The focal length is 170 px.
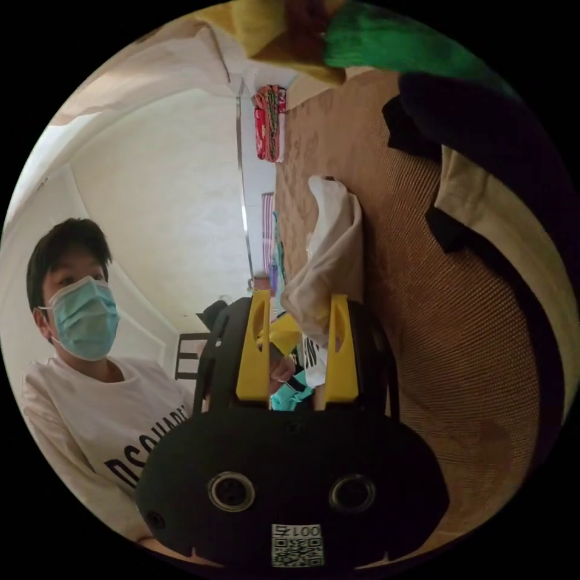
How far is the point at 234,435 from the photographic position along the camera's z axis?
0.041m
